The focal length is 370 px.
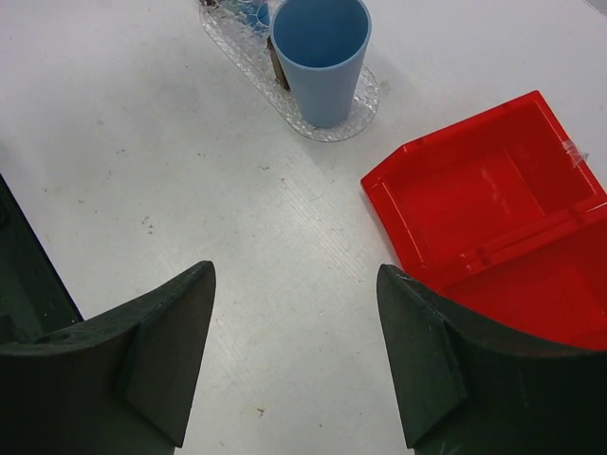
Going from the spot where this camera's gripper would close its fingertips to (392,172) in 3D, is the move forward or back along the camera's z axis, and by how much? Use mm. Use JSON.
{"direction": "forward", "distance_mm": 221}

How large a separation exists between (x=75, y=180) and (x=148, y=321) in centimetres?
44.8

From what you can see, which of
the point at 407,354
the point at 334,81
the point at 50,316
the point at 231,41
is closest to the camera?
the point at 407,354

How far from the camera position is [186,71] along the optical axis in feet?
1.564

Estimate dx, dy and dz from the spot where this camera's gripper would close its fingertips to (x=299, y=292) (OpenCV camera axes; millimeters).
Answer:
(0, 52, 251)

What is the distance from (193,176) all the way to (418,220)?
263 mm

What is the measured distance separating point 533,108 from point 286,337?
1.077 ft

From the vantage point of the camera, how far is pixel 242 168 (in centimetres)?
43.9

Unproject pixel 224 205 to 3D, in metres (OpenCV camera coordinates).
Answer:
(-0.089, -0.024, 0.430)

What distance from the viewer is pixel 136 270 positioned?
421 millimetres

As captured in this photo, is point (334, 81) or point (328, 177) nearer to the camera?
point (334, 81)

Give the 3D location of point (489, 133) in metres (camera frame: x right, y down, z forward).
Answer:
(0.187, -0.092, 0.368)

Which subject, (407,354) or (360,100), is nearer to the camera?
(407,354)

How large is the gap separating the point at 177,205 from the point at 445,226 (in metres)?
0.302

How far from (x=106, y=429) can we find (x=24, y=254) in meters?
0.468

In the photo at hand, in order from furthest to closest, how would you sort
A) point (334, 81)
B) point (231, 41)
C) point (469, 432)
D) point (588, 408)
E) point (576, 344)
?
point (231, 41) → point (576, 344) → point (334, 81) → point (469, 432) → point (588, 408)

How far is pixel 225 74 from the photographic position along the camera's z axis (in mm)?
471

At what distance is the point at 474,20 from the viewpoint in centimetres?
45.7

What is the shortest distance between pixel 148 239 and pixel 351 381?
0.272 m

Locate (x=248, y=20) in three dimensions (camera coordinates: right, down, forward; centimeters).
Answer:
(-6.2, -24.3, 43.7)

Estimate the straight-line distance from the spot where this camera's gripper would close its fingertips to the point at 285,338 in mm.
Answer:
261

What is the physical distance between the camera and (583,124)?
1.363ft

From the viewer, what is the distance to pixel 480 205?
403mm

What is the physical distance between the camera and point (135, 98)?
0.474 m

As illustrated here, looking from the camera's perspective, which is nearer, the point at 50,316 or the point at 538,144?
the point at 538,144

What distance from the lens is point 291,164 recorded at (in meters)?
0.435

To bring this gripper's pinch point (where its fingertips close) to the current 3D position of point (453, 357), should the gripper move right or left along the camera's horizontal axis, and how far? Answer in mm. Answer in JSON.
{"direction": "right", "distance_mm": 34}
